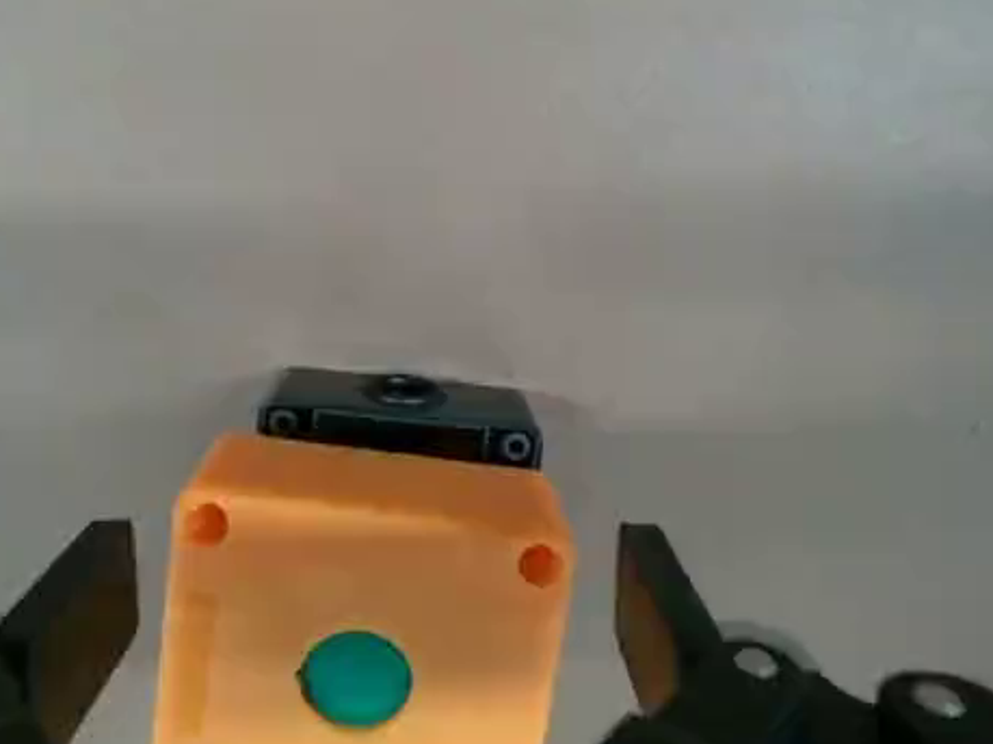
Query: where's the small black block at (399,416) from the tool tip, lateral vertical and depth
Result: Right: 0.0 in, up: 0.3 in, forward: 1.9 in.
Query: lateral/vertical alignment correction for the orange button box at (368,602)
Result: Left: 0.1 in, down: 0.5 in.
Query: Looking at this photo, what's the depth of the green button at (360,682)?
Result: 6.1 in.
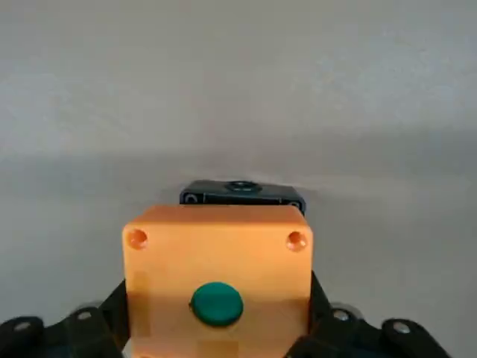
Query: Looking at this photo, what's the depth of the small orange plastic button box at (218,280)?
Result: 4.5 in.
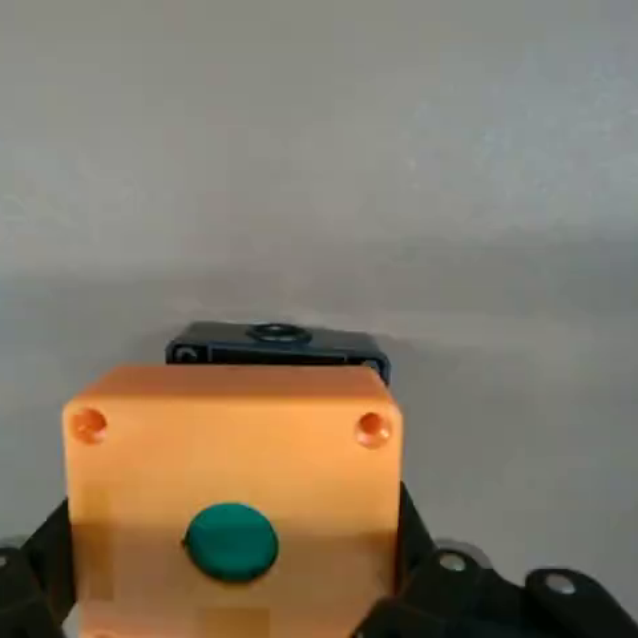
Query: Looking at this photo, what's the depth of the green button at (230,542)?
Result: 4.6 in.
